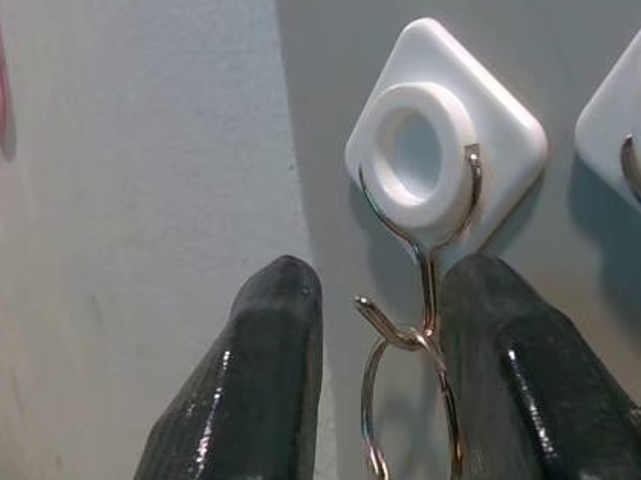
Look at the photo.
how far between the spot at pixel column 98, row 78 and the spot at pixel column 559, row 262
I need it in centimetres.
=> about 26.9 cm
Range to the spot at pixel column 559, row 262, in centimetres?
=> about 10.5 cm
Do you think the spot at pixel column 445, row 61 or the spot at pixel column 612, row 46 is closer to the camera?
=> the spot at pixel column 612, row 46
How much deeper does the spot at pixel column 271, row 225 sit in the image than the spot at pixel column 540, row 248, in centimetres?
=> about 8.1 cm
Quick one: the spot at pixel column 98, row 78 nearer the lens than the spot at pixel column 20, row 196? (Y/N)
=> Y
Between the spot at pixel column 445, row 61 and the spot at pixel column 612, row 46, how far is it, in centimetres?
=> about 3.1 cm
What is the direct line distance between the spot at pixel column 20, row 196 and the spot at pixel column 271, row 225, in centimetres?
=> about 39.9 cm
